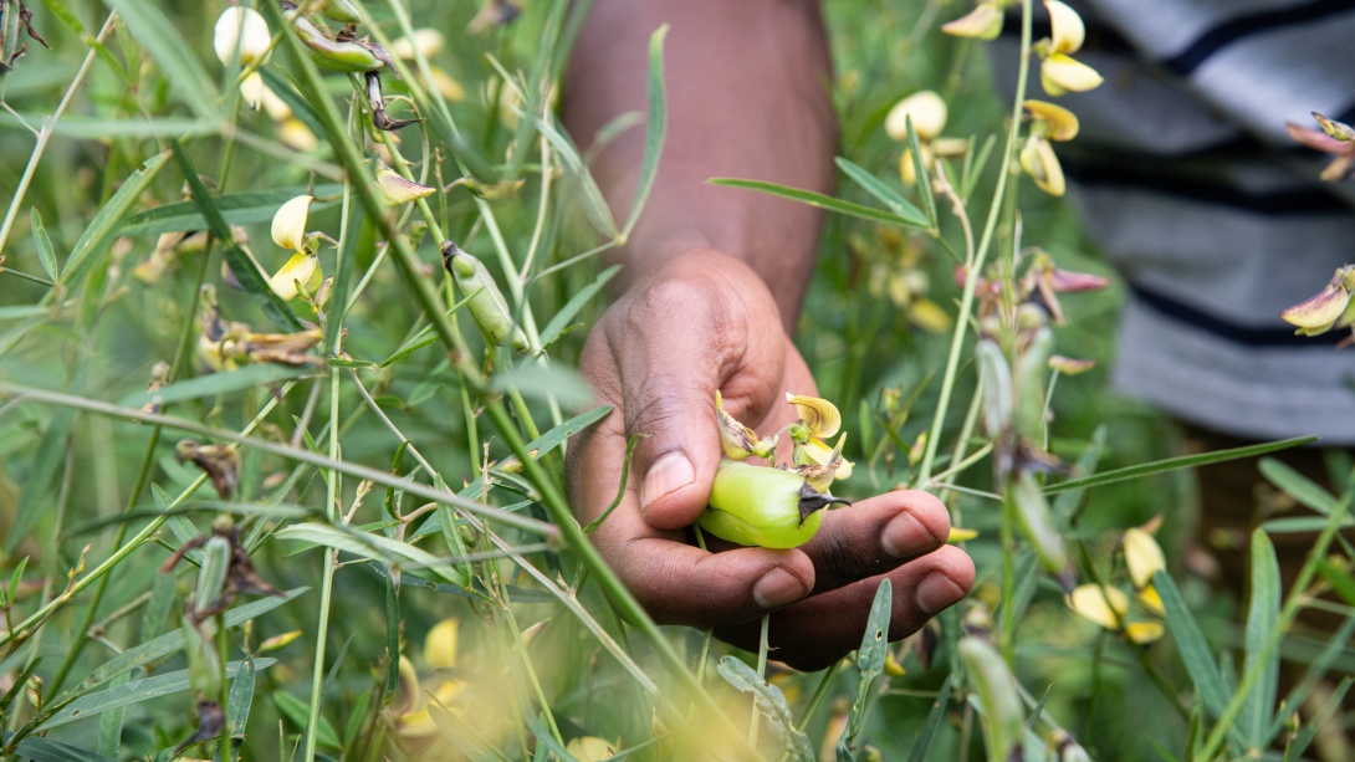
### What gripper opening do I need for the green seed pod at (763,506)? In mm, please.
21 mm

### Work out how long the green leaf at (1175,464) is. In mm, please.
73 mm

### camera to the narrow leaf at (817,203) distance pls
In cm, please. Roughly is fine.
48 cm

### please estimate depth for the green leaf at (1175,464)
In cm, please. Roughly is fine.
42 cm

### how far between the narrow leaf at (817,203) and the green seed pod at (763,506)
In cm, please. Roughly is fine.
10 cm

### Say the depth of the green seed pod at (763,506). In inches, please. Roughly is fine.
17 in

